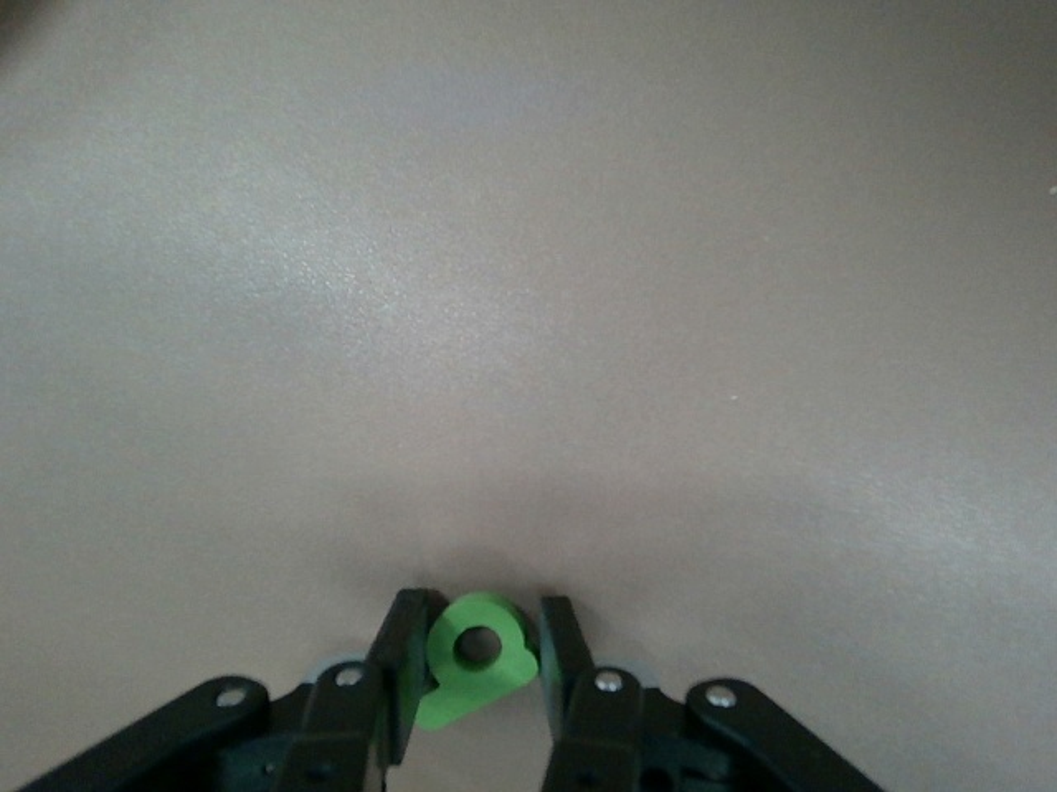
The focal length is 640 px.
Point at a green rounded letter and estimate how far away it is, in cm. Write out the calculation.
Pixel: (463, 685)
Endpoints: (442, 612), (487, 704)
Size in pixels = sqrt((487 - 442)^2 + (704 - 612)^2) = 102 px
Physical size ≈ 2.4 cm
Distance from the camera = focal length * physical size / size in pixels = 640 * 2.4 / 102 = 15.1 cm
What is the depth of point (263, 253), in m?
0.163
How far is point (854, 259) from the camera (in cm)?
15.8
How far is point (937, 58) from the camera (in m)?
0.158
